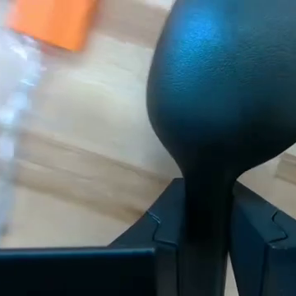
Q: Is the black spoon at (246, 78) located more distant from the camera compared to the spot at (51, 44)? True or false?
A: False.
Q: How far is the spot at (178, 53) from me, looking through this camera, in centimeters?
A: Approx. 8.4cm.
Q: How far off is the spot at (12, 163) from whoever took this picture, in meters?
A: Approx. 0.135m.
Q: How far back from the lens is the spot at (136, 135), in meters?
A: Approx. 0.124m.
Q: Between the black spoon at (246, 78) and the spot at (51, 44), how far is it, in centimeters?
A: Approx. 9.3cm.
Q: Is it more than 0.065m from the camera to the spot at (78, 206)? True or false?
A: True.
